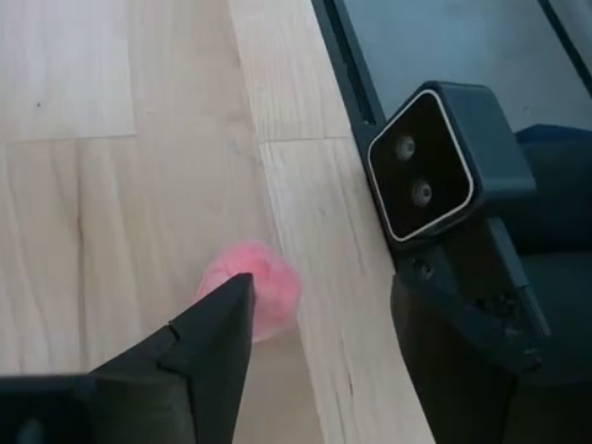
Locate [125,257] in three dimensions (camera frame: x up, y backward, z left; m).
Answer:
(-0.012, -0.131, 0.057)

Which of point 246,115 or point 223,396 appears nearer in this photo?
point 223,396

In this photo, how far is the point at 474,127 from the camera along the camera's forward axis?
0.123 m

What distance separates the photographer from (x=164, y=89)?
0.162m

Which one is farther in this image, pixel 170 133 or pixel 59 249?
pixel 170 133

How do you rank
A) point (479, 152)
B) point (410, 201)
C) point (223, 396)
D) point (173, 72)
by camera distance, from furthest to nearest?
point (173, 72), point (410, 201), point (479, 152), point (223, 396)

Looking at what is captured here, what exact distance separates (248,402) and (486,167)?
102 mm

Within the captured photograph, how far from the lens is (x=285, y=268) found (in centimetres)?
12.3

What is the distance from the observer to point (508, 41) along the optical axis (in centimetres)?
145.3

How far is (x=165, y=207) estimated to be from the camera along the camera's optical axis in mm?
142

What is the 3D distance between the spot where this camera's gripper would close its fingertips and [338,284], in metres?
0.039

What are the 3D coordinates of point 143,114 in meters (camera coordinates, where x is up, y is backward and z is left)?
(0.042, -0.155, 0.060)

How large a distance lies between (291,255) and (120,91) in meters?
0.093

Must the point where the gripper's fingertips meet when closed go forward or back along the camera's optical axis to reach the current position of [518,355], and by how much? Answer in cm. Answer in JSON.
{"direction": "back", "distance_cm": 4.6}

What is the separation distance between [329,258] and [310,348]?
3.4 cm

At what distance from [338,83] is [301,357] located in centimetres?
12.5

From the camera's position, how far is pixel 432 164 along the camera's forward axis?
131 millimetres

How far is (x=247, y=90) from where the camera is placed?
0.567 feet

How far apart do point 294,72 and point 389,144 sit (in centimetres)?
6.4

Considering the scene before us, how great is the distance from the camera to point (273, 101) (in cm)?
17.4

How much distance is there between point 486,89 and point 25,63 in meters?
0.168

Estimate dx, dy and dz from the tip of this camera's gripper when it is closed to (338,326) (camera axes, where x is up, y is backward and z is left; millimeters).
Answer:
(-17, -32, -7)

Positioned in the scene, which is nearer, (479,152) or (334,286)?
(479,152)

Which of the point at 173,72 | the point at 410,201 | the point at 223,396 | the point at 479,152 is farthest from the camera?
the point at 173,72

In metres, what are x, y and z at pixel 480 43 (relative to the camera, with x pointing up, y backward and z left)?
(0.621, -1.399, -0.642)

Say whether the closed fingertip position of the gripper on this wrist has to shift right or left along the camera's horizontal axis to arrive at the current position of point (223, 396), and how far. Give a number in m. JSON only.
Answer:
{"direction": "left", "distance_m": 0.022}

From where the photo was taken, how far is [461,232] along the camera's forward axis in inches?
5.28
